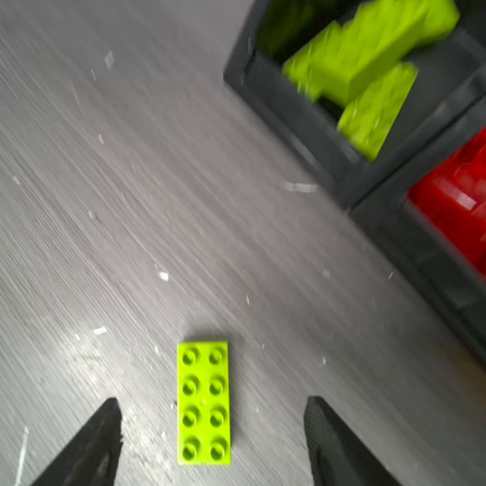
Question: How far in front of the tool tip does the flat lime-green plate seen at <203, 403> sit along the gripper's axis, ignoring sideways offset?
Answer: 4.8 centimeters.

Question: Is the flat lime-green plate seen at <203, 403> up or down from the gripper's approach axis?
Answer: Down.

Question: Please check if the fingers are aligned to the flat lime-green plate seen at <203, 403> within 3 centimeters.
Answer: Nope.

